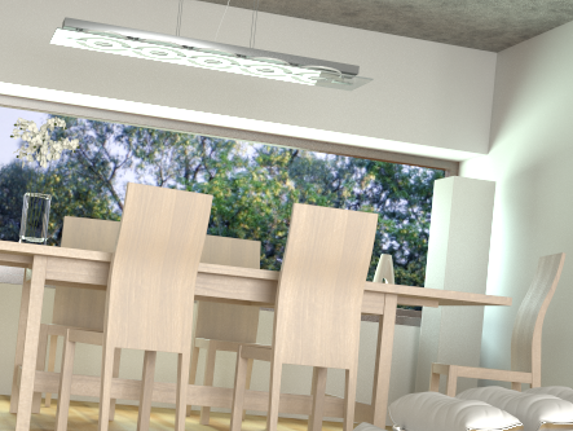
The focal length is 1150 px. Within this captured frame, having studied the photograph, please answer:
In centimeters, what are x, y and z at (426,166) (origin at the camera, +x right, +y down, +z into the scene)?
(94, -33, 782)

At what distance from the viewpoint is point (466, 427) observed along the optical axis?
2344 mm

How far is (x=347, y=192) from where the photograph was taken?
7.65 m

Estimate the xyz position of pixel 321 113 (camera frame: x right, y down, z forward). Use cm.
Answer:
(21, -63, 717)

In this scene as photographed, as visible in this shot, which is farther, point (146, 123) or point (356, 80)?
point (146, 123)

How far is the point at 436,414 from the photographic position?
2539 mm

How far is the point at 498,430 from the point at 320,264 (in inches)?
88.4

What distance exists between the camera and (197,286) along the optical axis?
4.73 metres

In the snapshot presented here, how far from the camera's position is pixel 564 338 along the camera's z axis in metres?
6.34

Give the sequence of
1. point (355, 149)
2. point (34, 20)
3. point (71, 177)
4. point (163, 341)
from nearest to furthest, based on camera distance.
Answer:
point (163, 341) → point (34, 20) → point (71, 177) → point (355, 149)

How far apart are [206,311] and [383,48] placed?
2.16m

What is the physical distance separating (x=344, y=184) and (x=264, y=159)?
573 millimetres

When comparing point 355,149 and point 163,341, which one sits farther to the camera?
point 355,149

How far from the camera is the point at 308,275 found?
455 cm

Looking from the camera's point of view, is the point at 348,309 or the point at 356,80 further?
the point at 356,80

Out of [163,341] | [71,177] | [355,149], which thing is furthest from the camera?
[355,149]

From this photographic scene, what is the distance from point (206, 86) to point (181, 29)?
367 mm

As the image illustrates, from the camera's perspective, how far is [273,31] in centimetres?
711

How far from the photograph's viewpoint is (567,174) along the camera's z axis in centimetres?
656

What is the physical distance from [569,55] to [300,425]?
261 centimetres

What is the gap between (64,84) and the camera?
6.69 metres

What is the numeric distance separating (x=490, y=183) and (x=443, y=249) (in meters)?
0.49

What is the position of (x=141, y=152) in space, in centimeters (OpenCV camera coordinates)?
(-92, -40, 724)
